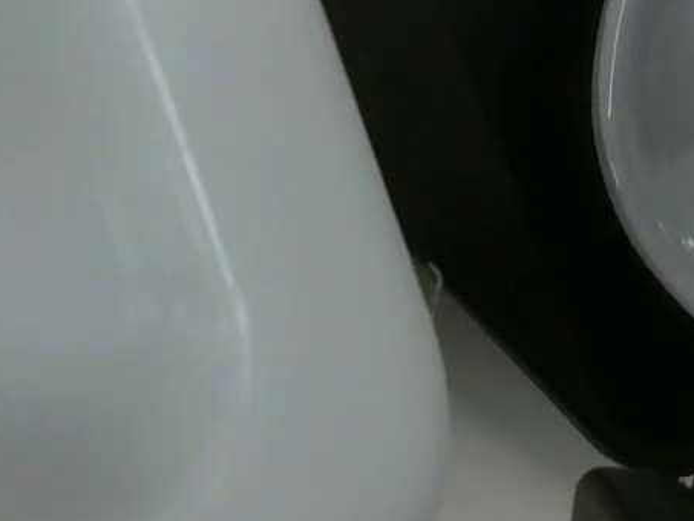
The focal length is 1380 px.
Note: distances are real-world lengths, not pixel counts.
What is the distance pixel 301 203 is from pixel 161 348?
0.022 m

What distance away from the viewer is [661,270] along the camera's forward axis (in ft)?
0.926

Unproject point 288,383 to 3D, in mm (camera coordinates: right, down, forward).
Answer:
(-5, 11, 128)

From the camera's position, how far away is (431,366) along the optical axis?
13.5 cm

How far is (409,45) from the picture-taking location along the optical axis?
267 mm

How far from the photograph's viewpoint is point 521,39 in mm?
310

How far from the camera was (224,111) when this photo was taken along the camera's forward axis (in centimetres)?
12.8

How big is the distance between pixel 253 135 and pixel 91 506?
0.130 ft

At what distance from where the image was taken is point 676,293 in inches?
11.16

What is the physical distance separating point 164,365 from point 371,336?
0.072ft

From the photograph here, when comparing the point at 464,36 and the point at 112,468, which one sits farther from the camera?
the point at 464,36

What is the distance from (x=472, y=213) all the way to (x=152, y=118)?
0.150 m

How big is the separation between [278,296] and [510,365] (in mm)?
184

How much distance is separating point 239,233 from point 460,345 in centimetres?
17.8

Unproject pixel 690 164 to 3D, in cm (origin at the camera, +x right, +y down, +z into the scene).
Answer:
(7.4, -2.1, 31.9)

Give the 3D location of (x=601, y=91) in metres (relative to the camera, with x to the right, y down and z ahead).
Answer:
(0.049, -0.033, 0.278)

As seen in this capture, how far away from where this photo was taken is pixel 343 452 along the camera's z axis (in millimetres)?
129

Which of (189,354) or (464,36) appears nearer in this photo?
(189,354)

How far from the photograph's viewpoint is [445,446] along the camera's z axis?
0.135 meters

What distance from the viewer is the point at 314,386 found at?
0.129 m
